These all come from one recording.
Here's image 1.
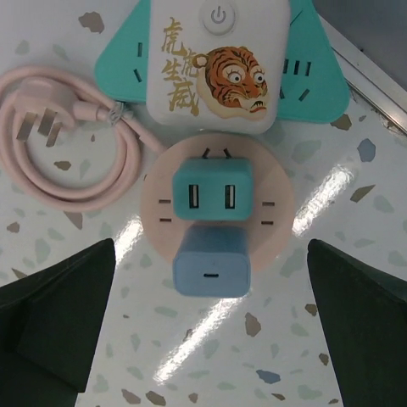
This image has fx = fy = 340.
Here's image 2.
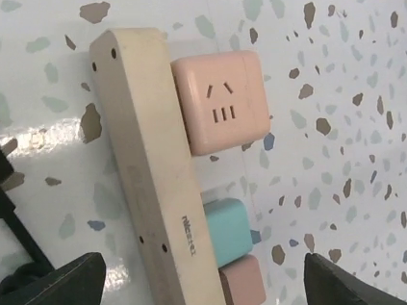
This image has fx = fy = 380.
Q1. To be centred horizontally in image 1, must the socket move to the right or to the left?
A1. Left.

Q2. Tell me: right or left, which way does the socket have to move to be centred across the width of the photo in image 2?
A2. Right.

